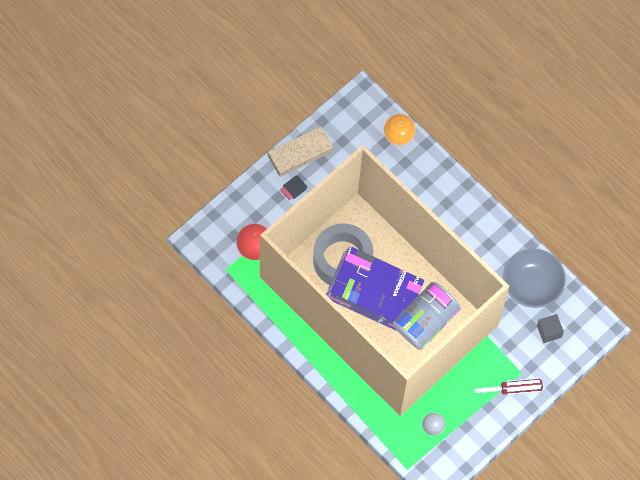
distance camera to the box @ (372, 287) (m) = 4.97
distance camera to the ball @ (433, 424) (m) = 4.95
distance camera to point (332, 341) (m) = 5.00
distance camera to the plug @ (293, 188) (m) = 5.14
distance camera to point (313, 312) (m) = 4.96
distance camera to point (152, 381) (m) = 5.70
